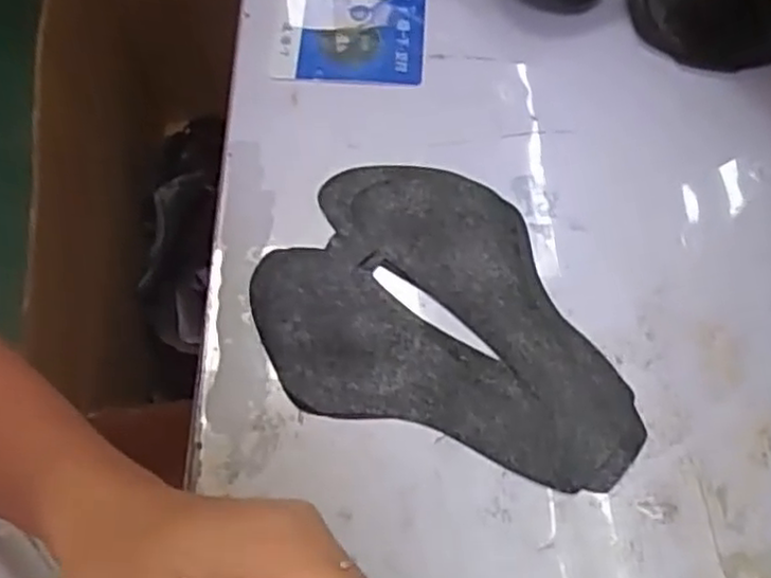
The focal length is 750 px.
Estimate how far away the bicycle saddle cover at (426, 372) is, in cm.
49.5
